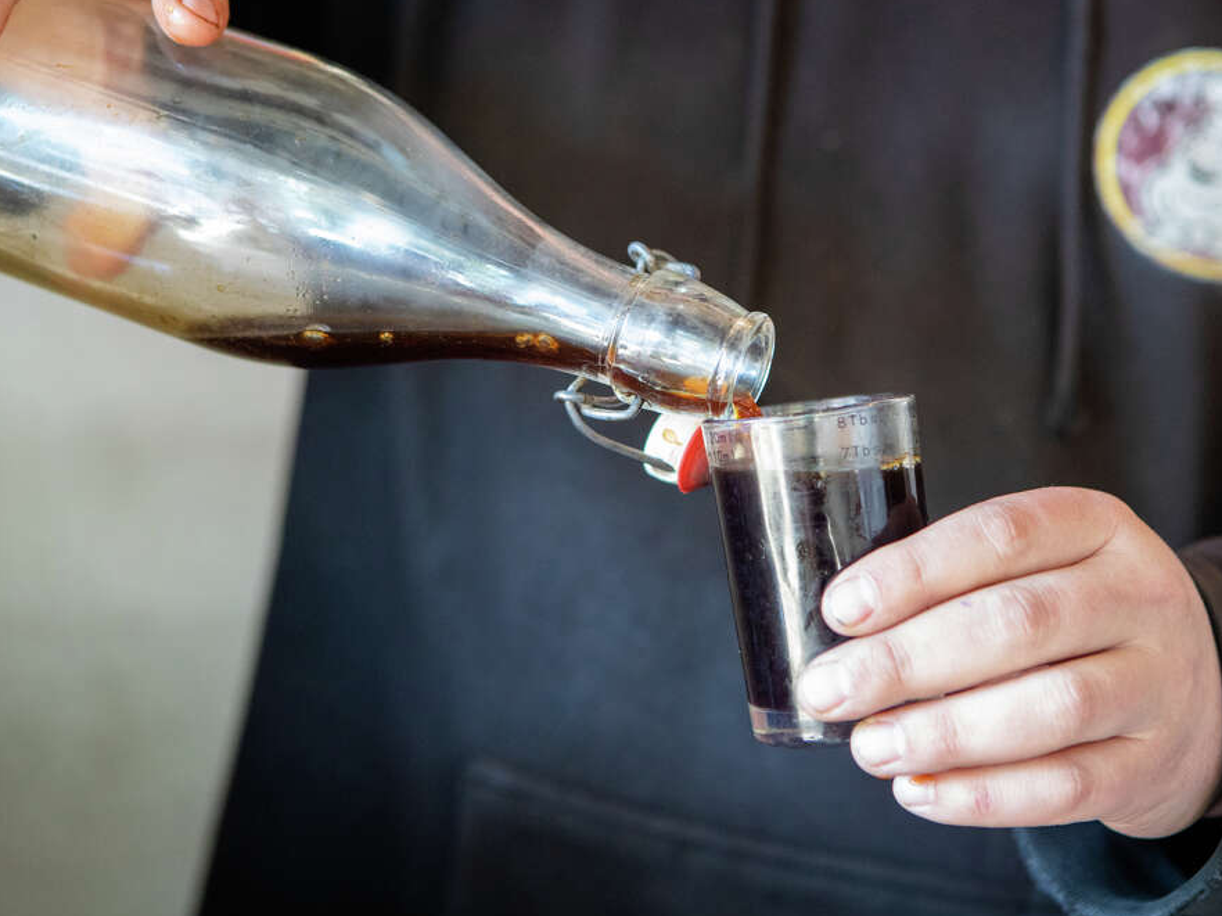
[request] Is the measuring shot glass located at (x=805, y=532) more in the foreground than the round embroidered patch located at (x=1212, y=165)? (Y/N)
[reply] Y.
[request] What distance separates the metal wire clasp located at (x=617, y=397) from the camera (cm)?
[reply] The metal wire clasp located at (x=617, y=397) is at a depth of 40.0cm.
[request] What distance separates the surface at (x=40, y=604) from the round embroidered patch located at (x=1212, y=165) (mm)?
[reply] The distance of the surface at (x=40, y=604) from the round embroidered patch located at (x=1212, y=165) is about 477mm.
